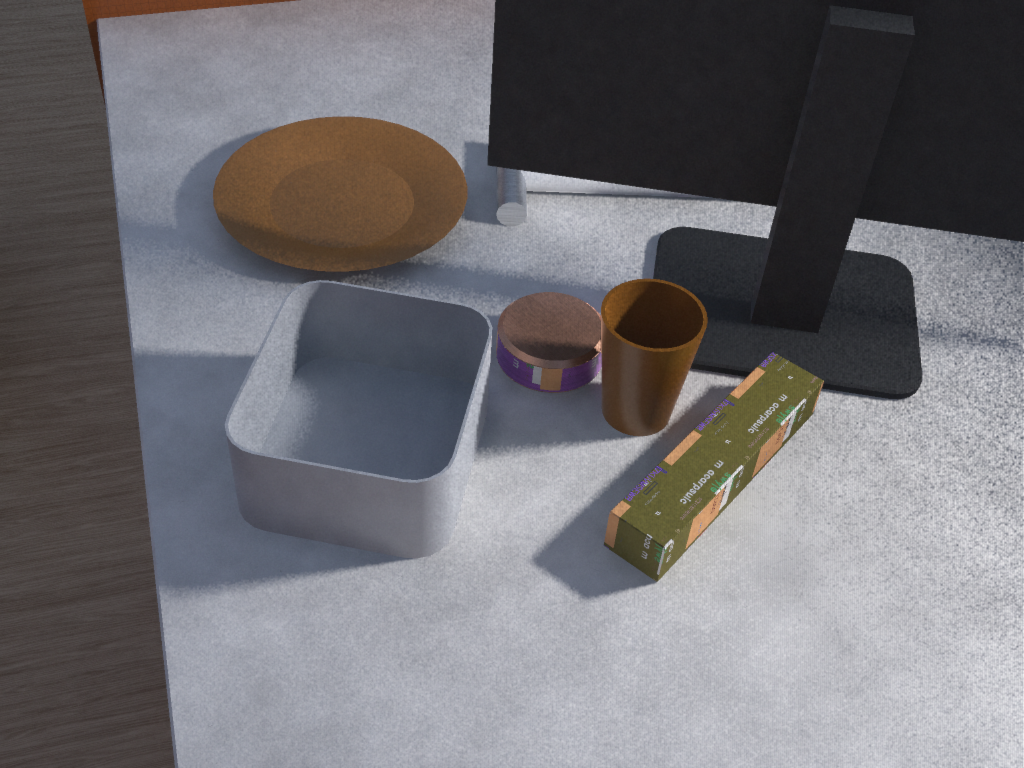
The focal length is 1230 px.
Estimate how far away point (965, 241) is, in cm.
110.7
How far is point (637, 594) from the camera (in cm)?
82.4
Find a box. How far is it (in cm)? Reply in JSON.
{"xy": [711, 466], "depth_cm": 85.4}
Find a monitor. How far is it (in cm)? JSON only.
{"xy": [785, 141], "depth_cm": 90.6}
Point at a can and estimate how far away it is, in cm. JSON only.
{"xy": [549, 342], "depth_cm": 93.7}
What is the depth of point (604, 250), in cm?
107.0
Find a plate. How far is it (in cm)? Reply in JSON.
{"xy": [340, 193], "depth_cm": 109.9}
